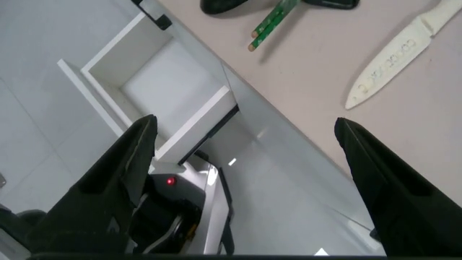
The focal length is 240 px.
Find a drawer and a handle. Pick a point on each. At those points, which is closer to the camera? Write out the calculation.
Drawer: at (143, 79), depth ≈ 72.8 cm
Handle: at (440, 14), depth ≈ 25.1 cm
Comparison: 25.1 < 72.8
Closer: handle
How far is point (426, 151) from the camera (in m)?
0.237
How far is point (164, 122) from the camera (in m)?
0.694
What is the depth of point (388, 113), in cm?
24.6
